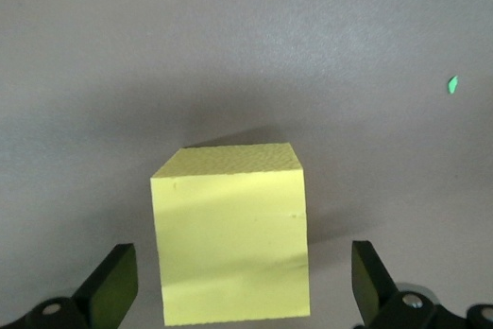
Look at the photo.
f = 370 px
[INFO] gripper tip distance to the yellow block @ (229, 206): 4.5 cm
